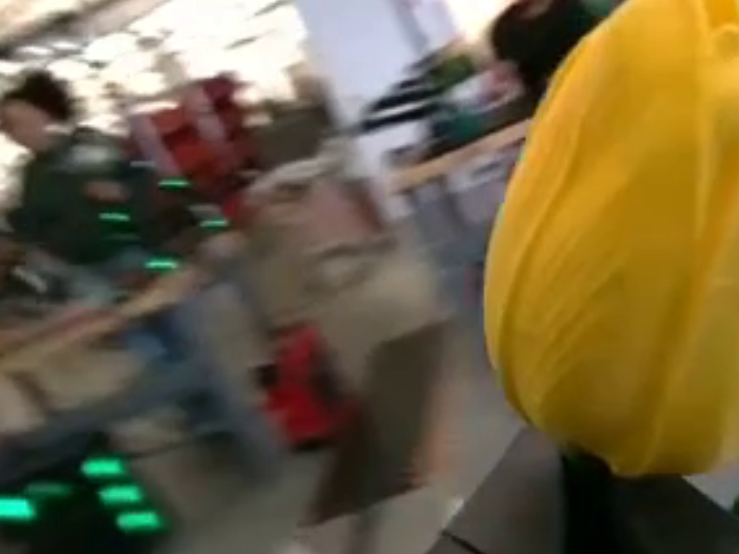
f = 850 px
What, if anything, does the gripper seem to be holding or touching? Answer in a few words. Can't tell for sure; possibly the yellow object
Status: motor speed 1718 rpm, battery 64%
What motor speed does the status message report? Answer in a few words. 1718 rpm
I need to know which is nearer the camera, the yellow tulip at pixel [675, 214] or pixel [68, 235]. yellow tulip at pixel [675, 214]
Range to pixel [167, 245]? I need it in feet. 11.3
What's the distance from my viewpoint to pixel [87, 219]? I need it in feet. 11.2
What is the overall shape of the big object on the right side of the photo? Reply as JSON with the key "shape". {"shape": "rounded oval"}
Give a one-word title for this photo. Blur
